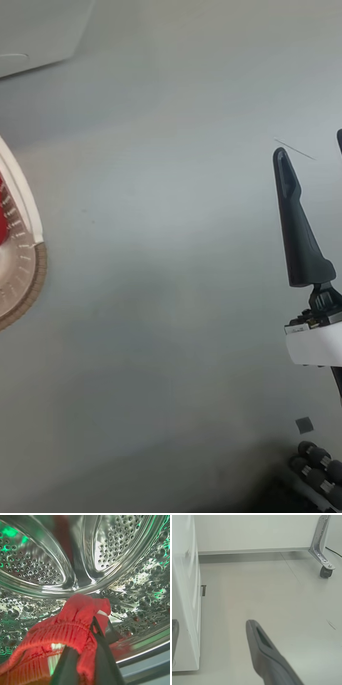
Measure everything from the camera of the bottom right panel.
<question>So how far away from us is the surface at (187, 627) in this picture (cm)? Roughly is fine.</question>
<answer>~28cm</answer>
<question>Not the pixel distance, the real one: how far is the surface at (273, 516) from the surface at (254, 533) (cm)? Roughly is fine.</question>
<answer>~10cm</answer>
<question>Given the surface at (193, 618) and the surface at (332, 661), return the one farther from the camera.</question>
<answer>the surface at (332, 661)</answer>
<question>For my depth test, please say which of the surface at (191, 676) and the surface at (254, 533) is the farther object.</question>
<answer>the surface at (254, 533)</answer>
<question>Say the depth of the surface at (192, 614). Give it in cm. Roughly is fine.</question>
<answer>~33cm</answer>
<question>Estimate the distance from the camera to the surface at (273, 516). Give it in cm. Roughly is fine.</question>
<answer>~76cm</answer>
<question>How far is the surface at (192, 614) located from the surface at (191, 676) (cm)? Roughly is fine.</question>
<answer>~18cm</answer>
